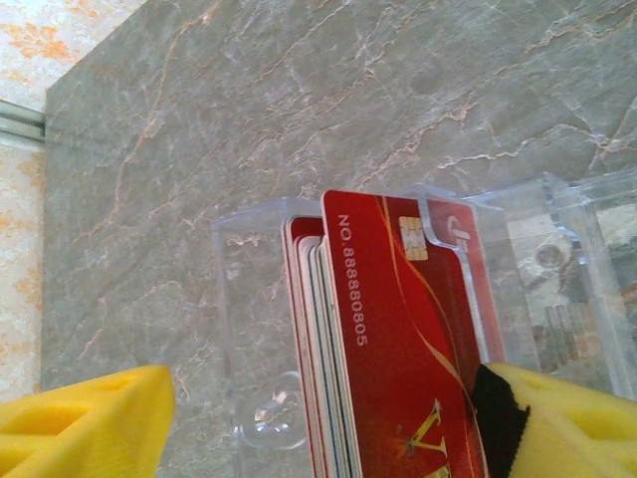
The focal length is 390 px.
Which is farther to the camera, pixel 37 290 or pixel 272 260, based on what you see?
pixel 37 290

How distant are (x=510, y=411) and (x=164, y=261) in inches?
9.72

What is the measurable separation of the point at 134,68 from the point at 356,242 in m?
0.316

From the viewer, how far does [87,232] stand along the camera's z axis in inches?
13.63

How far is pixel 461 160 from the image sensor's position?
0.161 metres

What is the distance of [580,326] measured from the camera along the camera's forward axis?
133mm

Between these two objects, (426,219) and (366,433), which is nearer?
(366,433)

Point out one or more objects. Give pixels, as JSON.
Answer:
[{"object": "clear acrylic stand", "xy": [249, 329]}]

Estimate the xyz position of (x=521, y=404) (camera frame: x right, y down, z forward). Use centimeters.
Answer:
(3.8, 3.0, 7.1)

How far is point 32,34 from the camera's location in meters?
0.351

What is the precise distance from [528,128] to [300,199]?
109 mm

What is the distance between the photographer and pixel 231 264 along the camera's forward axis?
235 mm

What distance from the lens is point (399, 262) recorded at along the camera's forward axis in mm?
93

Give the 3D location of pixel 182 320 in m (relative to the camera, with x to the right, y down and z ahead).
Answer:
(-0.087, 0.053, 0.258)

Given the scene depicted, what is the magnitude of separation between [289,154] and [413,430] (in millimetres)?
162

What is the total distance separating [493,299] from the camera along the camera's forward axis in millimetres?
148

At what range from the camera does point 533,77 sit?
14.8cm

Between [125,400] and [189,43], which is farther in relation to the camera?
[189,43]
